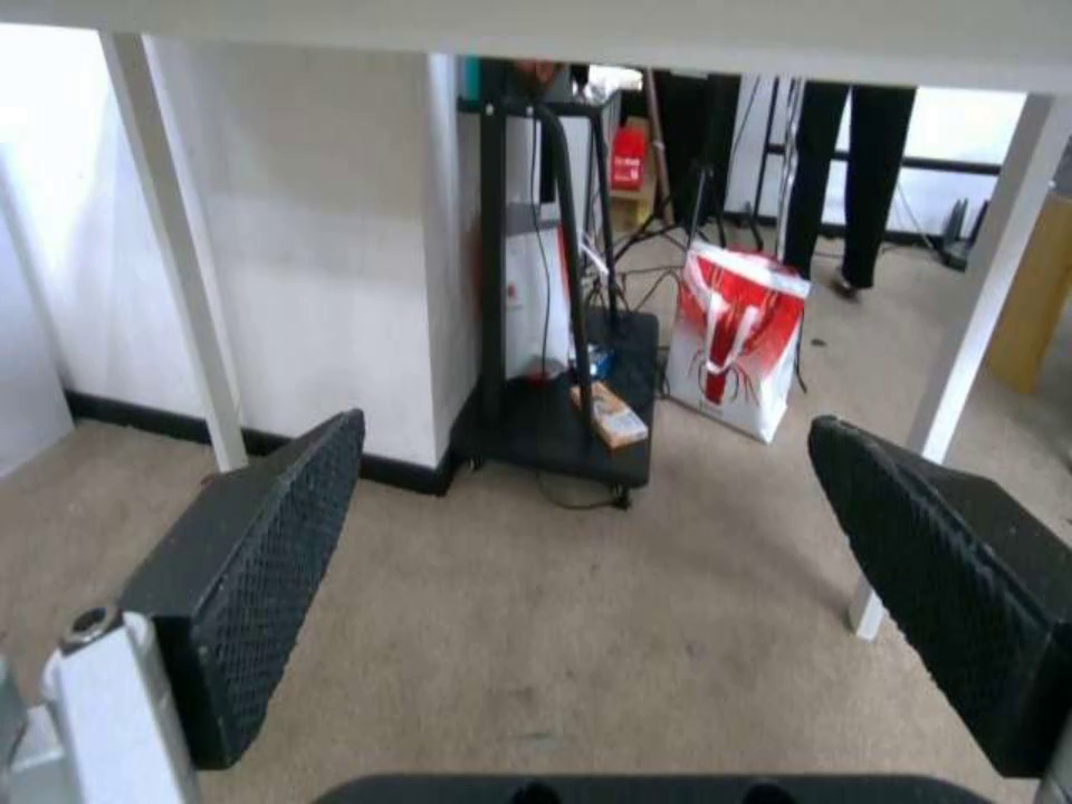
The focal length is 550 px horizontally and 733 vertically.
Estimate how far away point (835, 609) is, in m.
0.95
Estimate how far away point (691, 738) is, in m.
0.76
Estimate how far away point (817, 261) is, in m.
2.35
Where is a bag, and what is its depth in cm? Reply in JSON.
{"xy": [738, 319], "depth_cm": 124.7}
